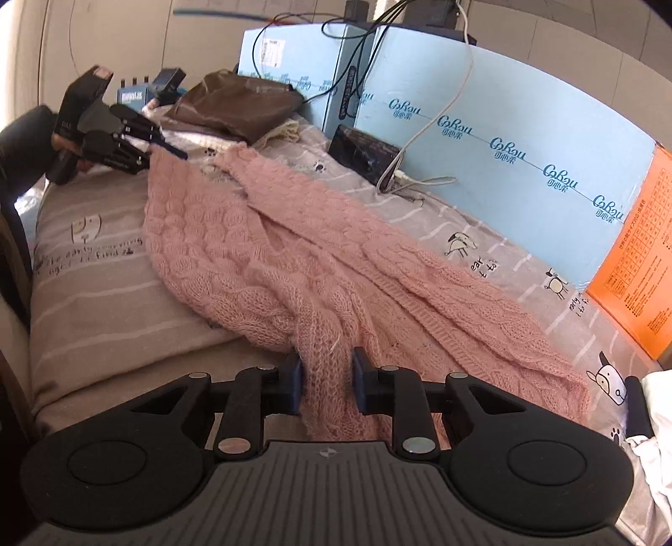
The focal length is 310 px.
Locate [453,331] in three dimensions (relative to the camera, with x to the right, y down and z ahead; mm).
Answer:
(102, 41, 232)

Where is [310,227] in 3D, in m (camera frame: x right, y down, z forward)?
(-0.014, -0.051, 0.305)

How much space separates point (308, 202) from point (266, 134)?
0.807 ft

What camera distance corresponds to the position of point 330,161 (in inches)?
19.83

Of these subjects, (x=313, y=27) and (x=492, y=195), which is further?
(x=313, y=27)

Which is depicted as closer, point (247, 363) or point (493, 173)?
point (247, 363)

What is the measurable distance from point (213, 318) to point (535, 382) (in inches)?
9.53

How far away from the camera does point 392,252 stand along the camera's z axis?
11.13 inches

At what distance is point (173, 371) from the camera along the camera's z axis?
0.540 feet

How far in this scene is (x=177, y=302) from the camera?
0.210 meters

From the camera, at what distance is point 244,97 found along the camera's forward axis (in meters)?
0.560

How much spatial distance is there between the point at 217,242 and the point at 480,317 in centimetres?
22.7

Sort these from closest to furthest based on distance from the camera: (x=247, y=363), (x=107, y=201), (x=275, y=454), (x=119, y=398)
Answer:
(x=275, y=454)
(x=119, y=398)
(x=247, y=363)
(x=107, y=201)

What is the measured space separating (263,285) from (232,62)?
2.454 m

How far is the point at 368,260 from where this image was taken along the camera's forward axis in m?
0.280

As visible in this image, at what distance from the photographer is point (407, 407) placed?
0.241 ft

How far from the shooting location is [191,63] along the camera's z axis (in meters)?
1.692

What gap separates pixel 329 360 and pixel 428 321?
0.432 feet

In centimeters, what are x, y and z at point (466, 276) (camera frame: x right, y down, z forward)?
(13.3, -0.4, 27.5)

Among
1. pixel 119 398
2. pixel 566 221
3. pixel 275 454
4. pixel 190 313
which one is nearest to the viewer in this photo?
pixel 275 454

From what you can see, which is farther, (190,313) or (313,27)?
(313,27)

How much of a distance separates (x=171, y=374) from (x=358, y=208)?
278mm

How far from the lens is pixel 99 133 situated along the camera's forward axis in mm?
283
